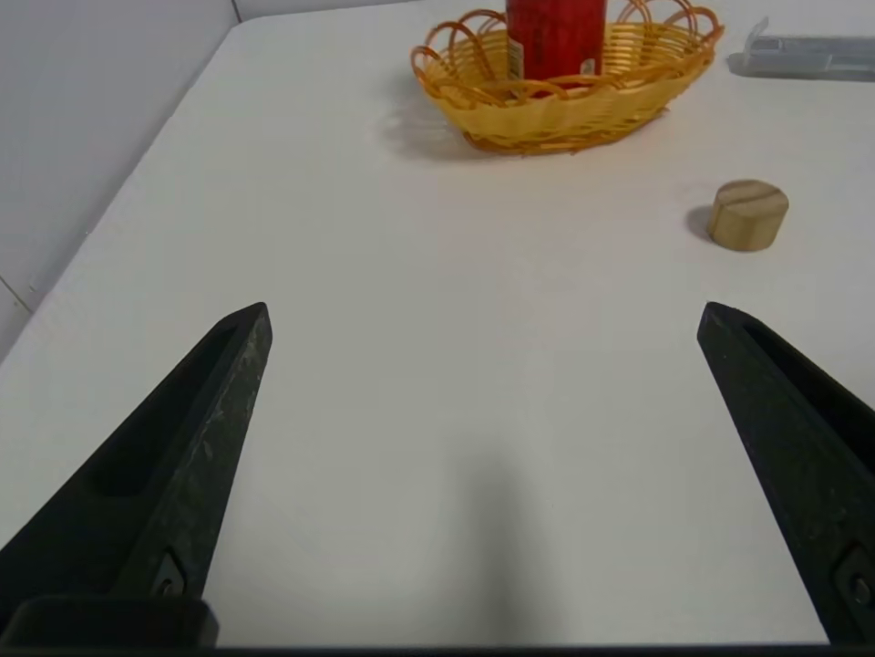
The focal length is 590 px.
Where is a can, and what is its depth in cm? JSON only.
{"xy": [552, 26], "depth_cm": 33.4}
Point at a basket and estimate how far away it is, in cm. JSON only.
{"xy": [524, 117], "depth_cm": 32.9}
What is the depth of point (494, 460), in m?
0.224
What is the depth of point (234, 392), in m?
0.101
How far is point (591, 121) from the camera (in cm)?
33.5
